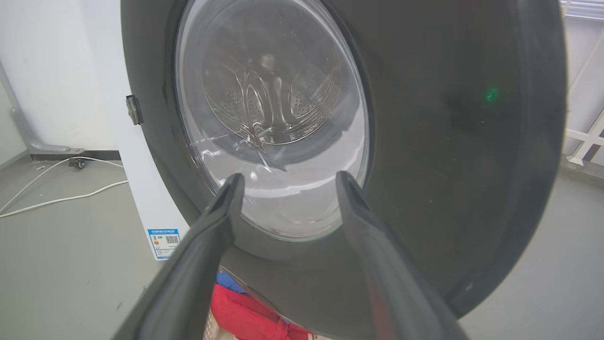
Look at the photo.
Q1. Between the surface at (75,164) and the surface at (73,266), what's the distance?
a) 84.1 cm
b) 173.5 cm
c) 58.5 cm
d) 120.8 cm
A1. c)

Q2. What's the depth of the surface at (73,266) in this frame?
a) 59.8 cm
b) 95.1 cm
A2. a)

Q3. The surface at (104,197) is how far from the camera?
a) 53.9 cm
b) 83.8 cm
c) 130.3 cm
A3. b)

Q4. Quick one: depth of the surface at (45,113)?
a) 88.3 cm
b) 20.2 cm
c) 9.7 cm
d) 42.3 cm
A4. a)

